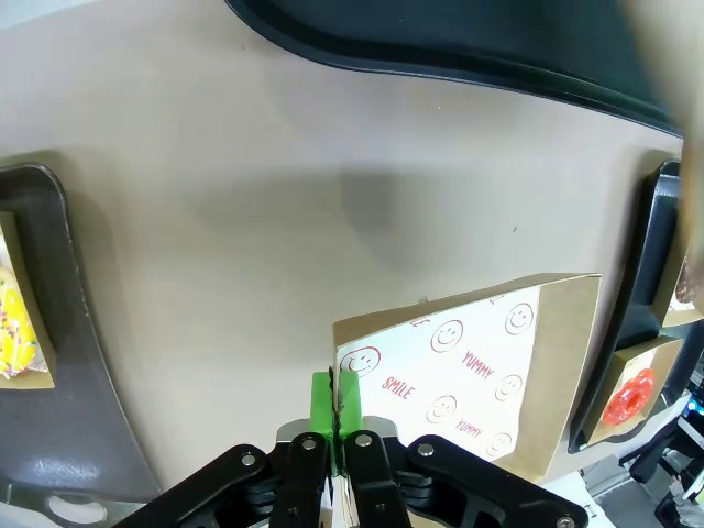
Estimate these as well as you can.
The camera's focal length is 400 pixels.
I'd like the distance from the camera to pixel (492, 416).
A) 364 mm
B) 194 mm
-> B)
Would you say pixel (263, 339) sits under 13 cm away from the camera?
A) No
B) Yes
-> A)
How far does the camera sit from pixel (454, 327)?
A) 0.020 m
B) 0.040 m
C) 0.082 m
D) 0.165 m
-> D)
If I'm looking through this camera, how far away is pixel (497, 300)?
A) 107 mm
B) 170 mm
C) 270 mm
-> B)
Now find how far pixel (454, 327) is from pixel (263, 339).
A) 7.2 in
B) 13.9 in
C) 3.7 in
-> A)
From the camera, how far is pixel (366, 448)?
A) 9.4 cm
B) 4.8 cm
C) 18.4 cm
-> A)
